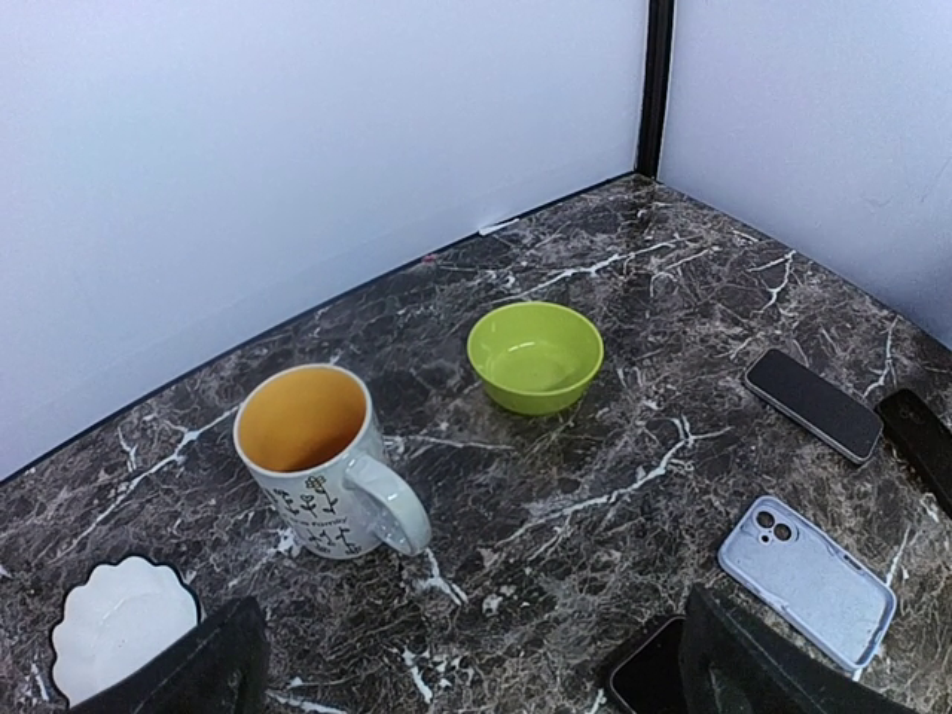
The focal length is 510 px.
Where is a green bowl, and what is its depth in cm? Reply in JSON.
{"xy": [537, 353], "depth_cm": 46.7}
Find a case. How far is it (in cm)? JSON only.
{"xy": [805, 576], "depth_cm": 29.4}
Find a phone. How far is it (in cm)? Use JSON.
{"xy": [795, 390], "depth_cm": 41.6}
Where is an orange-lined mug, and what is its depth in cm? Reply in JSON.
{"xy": [308, 442], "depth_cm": 34.7}
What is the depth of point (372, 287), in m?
0.581
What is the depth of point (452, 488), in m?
0.386
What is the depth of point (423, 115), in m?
0.539
